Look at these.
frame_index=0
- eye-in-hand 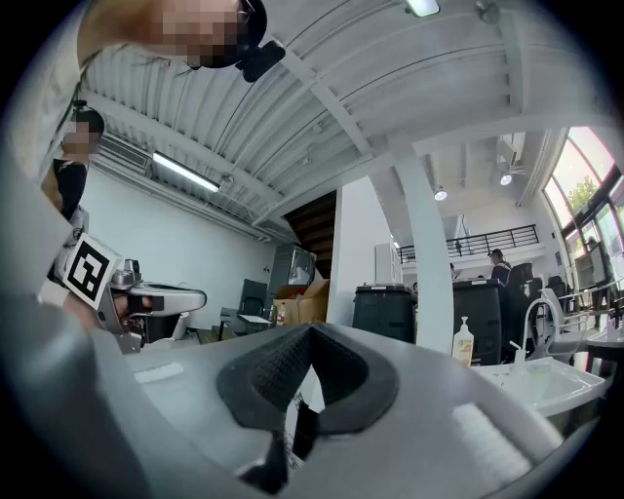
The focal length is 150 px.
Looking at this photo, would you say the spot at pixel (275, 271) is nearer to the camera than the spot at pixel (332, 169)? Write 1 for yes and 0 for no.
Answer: 0
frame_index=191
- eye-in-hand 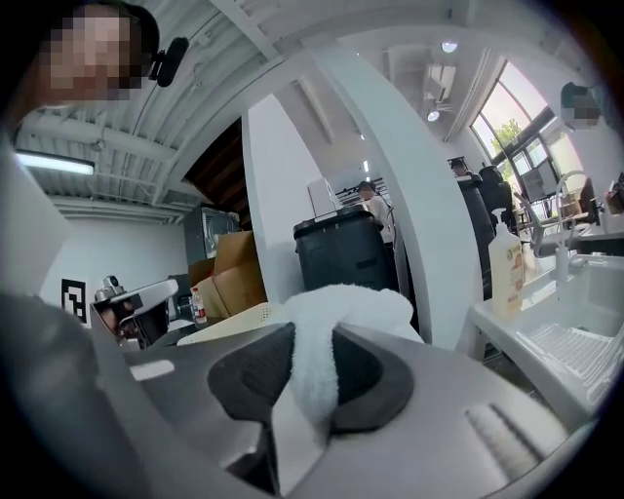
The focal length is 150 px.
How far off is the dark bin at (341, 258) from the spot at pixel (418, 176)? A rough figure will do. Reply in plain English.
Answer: Around 2 ft, point to point.
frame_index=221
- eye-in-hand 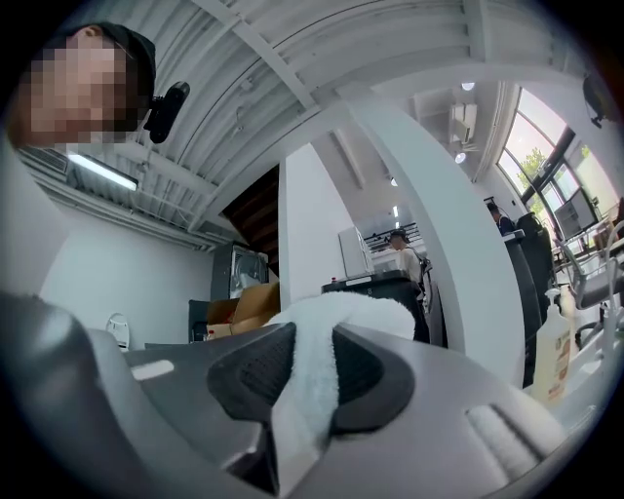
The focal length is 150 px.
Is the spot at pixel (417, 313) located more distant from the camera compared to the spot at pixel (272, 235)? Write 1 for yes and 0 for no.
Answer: 0
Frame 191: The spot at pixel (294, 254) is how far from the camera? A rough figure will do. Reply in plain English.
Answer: It's roughly 4 ft from the lens.
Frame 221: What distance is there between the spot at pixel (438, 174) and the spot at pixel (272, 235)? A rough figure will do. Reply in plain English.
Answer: My estimate is 7 ft.
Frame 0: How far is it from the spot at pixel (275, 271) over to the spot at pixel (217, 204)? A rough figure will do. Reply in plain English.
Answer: Looks like 7 ft.
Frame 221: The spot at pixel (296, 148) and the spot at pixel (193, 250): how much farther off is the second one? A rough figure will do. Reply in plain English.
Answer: 5 ft farther.
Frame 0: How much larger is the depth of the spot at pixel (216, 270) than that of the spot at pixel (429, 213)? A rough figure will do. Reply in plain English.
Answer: My estimate is 7 ft.
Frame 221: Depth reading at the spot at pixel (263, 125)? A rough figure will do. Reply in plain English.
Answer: 4 ft.
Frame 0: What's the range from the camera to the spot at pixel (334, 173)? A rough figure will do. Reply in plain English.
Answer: That's 6 ft.
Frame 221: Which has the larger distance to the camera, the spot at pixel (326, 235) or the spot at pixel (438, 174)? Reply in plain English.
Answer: That's the spot at pixel (326, 235).
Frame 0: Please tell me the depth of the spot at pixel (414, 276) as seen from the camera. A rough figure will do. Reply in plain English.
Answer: I'd estimate 17 ft.
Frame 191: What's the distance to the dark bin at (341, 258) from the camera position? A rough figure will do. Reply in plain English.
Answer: Maybe 3 ft.
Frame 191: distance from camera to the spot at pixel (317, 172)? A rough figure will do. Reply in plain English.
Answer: The spot at pixel (317, 172) sits about 10 ft away.
